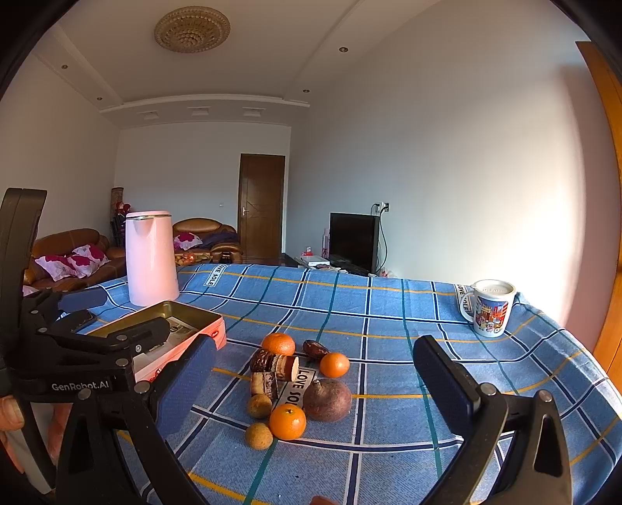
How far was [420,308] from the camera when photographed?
0.472m

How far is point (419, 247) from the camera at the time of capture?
1490 millimetres

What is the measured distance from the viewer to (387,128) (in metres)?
1.643

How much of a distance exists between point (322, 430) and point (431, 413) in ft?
0.403

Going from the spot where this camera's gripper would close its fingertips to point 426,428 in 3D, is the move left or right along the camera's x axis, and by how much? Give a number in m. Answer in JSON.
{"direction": "right", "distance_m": 0.116}

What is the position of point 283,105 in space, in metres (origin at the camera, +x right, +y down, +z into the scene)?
(-0.487, -2.650, 3.239)

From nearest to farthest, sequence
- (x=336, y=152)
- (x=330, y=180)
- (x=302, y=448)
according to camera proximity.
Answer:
1. (x=302, y=448)
2. (x=336, y=152)
3. (x=330, y=180)

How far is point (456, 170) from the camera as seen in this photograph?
3.706ft

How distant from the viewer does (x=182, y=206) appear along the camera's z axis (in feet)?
12.265

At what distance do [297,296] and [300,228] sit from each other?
331.7cm

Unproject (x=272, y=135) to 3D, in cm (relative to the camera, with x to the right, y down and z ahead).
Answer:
(-80.1, -258.5, 410.7)

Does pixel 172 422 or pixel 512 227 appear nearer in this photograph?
pixel 172 422

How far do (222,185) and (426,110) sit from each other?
369.3cm

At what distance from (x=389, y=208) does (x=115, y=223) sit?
4126 mm

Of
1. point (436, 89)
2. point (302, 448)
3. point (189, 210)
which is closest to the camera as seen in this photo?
point (302, 448)

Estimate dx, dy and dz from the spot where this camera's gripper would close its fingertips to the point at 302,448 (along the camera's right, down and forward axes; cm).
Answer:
(-1.1, 13.0, 4.4)

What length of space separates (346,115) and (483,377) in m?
2.683

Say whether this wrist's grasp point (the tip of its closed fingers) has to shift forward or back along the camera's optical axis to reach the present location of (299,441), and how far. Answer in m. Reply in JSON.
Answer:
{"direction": "forward", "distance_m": 0.054}

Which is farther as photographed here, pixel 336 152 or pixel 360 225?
pixel 336 152

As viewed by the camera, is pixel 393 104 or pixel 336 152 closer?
pixel 393 104

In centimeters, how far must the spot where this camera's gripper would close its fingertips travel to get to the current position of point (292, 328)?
30.0

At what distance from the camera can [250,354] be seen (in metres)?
0.328

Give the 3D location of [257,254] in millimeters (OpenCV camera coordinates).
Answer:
(-1082, -254, 4553)

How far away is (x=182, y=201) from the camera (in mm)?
3715

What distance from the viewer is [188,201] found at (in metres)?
3.764

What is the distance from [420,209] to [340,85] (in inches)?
80.20

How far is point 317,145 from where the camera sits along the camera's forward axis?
3.019 meters
